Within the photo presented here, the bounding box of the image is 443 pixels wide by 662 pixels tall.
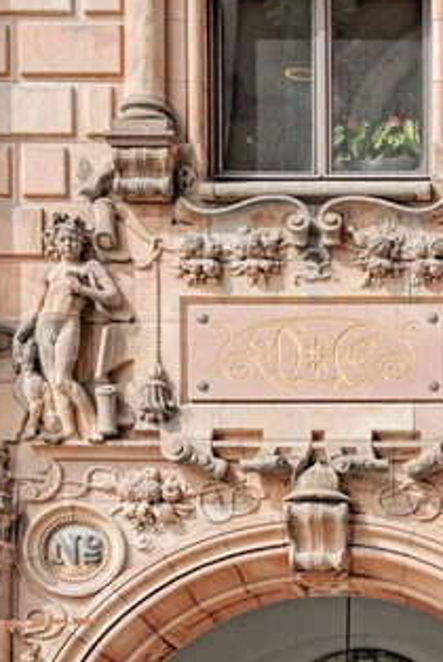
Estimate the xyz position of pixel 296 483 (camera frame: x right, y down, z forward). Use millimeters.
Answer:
(505, 1030, 23547)

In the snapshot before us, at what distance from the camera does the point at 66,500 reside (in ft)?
77.7

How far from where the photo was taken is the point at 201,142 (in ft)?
78.5

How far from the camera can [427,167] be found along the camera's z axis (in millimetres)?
24047

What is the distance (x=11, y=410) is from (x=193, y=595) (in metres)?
1.76

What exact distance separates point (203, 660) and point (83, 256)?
5173 mm

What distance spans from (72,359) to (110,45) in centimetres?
222

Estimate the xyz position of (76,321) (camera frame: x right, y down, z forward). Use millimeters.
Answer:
(-976, -64, 23628)

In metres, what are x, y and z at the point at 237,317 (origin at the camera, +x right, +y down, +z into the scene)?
(0.11, -0.09, 23.71)

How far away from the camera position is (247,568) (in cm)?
2371

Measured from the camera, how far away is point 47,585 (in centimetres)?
2366

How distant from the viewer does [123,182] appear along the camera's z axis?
933 inches

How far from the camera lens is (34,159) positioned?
24.0 metres

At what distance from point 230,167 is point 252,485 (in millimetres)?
2256

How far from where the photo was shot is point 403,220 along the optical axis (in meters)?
23.7

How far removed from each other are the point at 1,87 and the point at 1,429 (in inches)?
93.2

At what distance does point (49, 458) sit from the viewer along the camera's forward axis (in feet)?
77.7

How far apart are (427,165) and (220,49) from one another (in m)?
1.68
